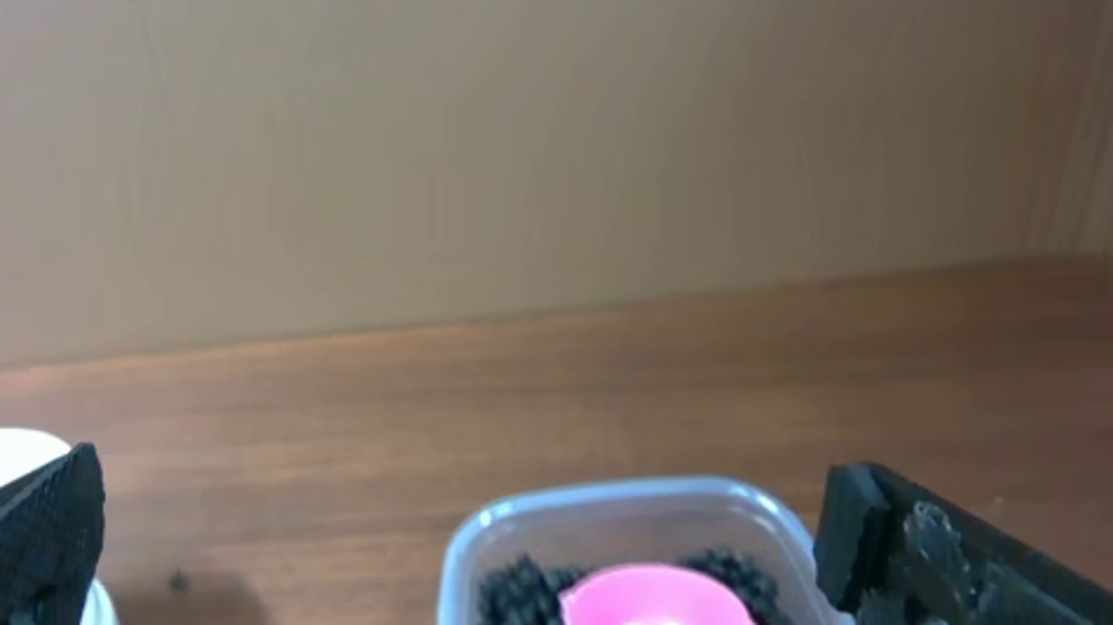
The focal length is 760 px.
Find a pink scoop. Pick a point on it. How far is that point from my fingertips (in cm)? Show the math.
Where the fingertips would meet: at (471, 497), depth ≈ 9.5 cm
Pink scoop: at (645, 602), depth ≈ 32.8 cm
Ahead = object depth − fingertip depth = 32.8 − 9.5 = 23.3 cm
Right of the fingertips ≈ 7.5 cm
Down from the fingertips ≈ 13.2 cm
Straight-line distance = √(ahead² + right² + down²) = √(23.3² + 7.5² + 13.2²) = 27.8 cm
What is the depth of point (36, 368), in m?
0.666
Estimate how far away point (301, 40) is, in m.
0.571
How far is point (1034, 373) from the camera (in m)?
0.515
